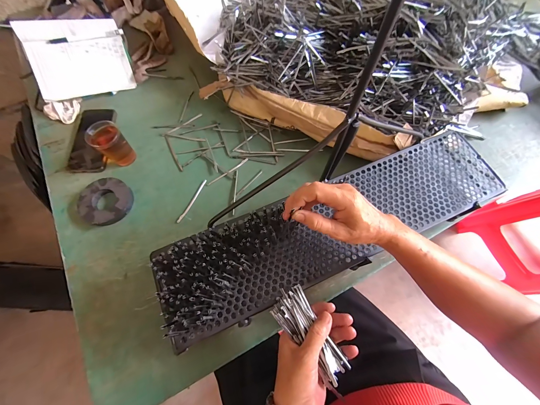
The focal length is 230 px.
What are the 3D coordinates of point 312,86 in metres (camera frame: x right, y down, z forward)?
(0.092, -0.251, 0.493)

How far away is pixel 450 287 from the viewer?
11.13 inches

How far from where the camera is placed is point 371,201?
395mm

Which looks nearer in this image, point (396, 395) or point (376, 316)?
point (396, 395)

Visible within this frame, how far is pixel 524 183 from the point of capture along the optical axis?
90.8 centimetres

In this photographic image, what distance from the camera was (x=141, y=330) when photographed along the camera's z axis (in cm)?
38.2

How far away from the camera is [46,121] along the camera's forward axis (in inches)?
20.90

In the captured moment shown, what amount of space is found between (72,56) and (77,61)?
1.2 cm

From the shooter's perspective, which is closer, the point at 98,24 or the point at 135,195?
the point at 135,195

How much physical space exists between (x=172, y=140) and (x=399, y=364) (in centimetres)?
61.4

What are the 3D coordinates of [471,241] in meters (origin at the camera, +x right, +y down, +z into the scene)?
(0.915, 0.175, 1.032)

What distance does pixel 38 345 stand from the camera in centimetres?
94.6

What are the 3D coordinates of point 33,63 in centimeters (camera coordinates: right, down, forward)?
(-53.7, -31.6, 51.7)

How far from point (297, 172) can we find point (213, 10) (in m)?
0.56

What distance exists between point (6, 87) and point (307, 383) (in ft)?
4.19

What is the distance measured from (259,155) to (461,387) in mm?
1187

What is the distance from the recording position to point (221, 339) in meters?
0.38

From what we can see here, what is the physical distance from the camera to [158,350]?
373 millimetres

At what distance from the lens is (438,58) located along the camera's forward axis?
17.03 inches

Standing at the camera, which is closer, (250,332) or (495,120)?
(250,332)

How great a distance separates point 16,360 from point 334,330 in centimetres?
133.3

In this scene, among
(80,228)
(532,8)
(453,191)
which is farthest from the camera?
(532,8)

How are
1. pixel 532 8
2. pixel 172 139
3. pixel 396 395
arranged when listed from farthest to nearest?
pixel 532 8 > pixel 172 139 > pixel 396 395
